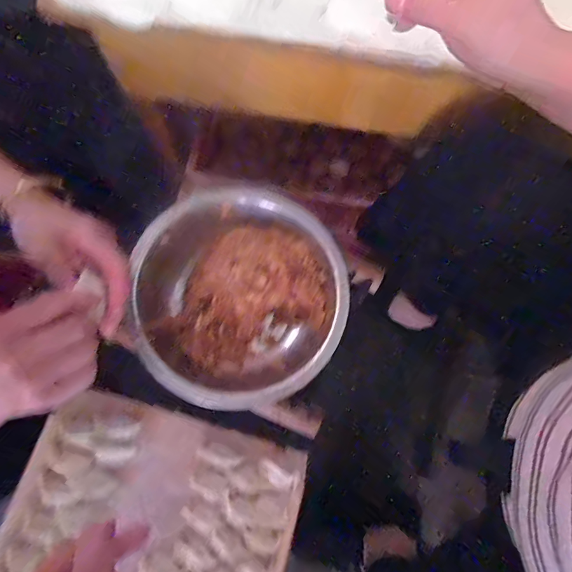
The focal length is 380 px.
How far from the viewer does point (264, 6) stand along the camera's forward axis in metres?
0.399

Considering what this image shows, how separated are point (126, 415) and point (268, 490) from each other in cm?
21.4

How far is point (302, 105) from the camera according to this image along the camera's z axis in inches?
20.73

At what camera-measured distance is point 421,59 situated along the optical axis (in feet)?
1.271

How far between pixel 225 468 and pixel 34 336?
0.302m

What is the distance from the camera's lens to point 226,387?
0.467m

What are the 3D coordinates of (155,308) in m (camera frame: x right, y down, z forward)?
(-0.161, 0.028, 0.466)

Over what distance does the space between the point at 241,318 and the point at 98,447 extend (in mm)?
247

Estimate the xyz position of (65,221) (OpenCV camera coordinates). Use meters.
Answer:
(-0.206, -0.060, 0.354)

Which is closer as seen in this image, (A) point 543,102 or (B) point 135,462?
(A) point 543,102

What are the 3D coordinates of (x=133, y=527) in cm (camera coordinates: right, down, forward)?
(-19.7, 31.2, 48.9)

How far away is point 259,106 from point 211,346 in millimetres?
338

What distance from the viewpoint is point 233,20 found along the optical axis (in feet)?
1.284

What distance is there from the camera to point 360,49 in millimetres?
392

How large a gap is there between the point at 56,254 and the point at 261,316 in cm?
26.4

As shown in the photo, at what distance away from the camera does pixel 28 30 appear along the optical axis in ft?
1.430

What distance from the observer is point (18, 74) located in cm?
44.4

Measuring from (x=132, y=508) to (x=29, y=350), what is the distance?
332mm

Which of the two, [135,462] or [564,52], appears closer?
[564,52]

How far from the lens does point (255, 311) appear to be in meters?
0.515

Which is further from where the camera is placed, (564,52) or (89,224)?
(89,224)

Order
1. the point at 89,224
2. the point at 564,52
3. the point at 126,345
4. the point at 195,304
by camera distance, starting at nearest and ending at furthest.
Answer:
the point at 564,52 → the point at 89,224 → the point at 126,345 → the point at 195,304

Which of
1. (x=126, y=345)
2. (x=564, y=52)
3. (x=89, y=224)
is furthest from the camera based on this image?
(x=126, y=345)
